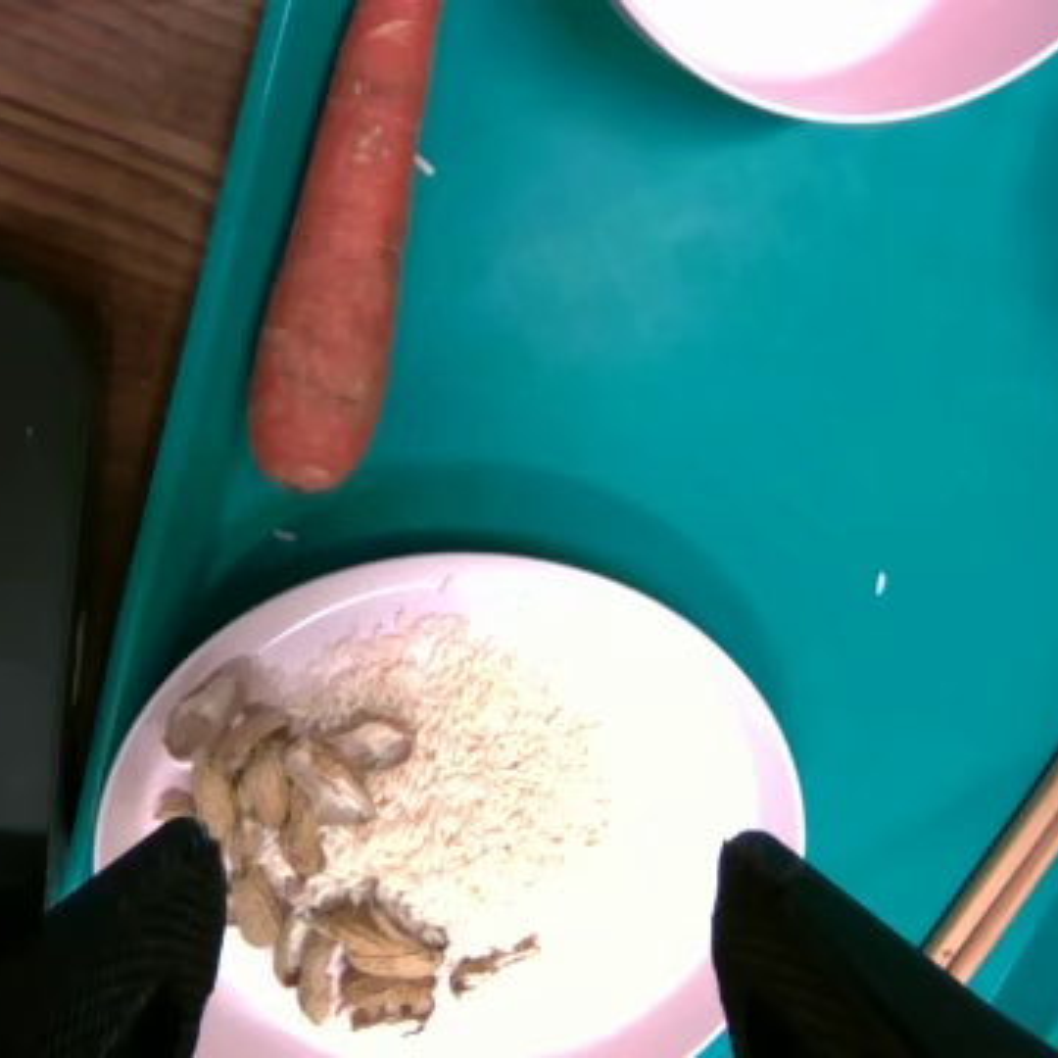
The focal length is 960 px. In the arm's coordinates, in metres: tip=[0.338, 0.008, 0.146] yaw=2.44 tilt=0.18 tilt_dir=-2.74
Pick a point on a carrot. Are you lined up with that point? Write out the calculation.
Carrot: at (324, 357)
Spot straight below the gripper: (420, 492)
Error right in the image ≈ -0.020 m
Error up in the image ≈ 0.036 m
Image right, in the arm's axes = (cos(yaw), sin(yaw)) = (cos(2.44), sin(2.44)) = (-0.764, 0.645)
Image up, in the arm's axes = (-sin(yaw), cos(yaw)) = (-0.645, -0.764)
Move = error right × image right + error up × image up = -0.020 × (-0.764, 0.645) + 0.036 × (-0.645, -0.764) = (-0.008, -0.040) m
New position = tip + move = (0.338, 0.008) + (-0.008, -0.040) = (0.330, -0.032) m
Length of the move = √((-0.008)² + (-0.040)²) = 0.041 m
Lined up (within 0.02 m)? 0.041 ≥ 0.02, so no
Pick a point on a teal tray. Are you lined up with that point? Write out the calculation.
Teal tray: at (800, 365)
Spot straight below the gripper: (420, 492)
Error right in the image ≈ 0.094 m
Error up in the image ≈ 0.032 m
Image right, in the arm's axes = (cos(yaw), sin(yaw)) = (cos(2.44), sin(2.44)) = (-0.764, 0.645)
Image up, in the arm's axes = (-sin(yaw), cos(yaw)) = (-0.645, -0.764)
Move = error right × image right + error up × image up = 0.094 × (-0.764, 0.645) + 0.032 × (-0.645, -0.764) = (-0.092, 0.036) m
New position = tip + move = (0.338, 0.008) + (-0.092, 0.036) = (0.246, 0.044) m
Length of the move = √((-0.092)² + 0.036²) = 0.099 m
Lined up (within 0.02 m)? 0.099 ≥ 0.02, so no
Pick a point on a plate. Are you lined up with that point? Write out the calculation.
Plate: at (618, 994)
Spot straight below the gripper: (420, 492)
Error right in the image ≈ 0.059 m
Error up in the image ≈ -0.155 m
Image right, in the arm's axes = (cos(yaw), sin(yaw)) = (cos(2.44), sin(2.44)) = (-0.764, 0.645)
Image up, in the arm's axes = (-sin(yaw), cos(yaw)) = (-0.645, -0.764)
Move = error right × image right + error up × image up = 0.059 × (-0.764, 0.645) + (-0.155) × (-0.645, -0.764) = (0.055, 0.156) m
New position = tip + move = (0.338, 0.008) + (0.055, 0.156) = (0.393, 0.164) m
Length of the move = √(0.055² + 0.156²) = 0.165 m
Lined up (within 0.02 m)? 0.165 ≥ 0.02, so no
